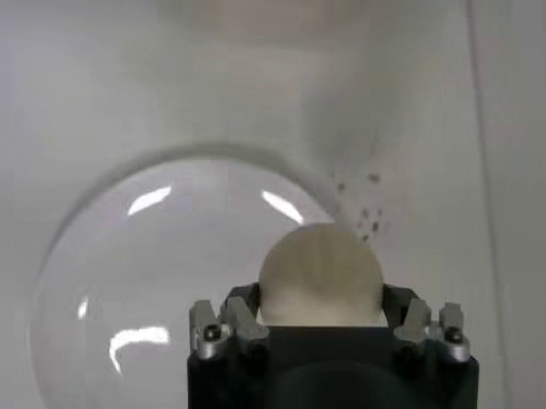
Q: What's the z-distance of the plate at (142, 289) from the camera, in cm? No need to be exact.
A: Roughly 37 centimeters from the viewpoint.
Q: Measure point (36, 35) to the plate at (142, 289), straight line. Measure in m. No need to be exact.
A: Approximately 0.28 meters.
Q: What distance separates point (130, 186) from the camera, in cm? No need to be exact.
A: Depth: 37 centimeters.
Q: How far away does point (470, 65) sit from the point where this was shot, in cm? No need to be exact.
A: Roughly 44 centimeters from the viewpoint.
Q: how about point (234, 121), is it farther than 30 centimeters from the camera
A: yes
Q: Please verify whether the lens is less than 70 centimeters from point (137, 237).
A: yes
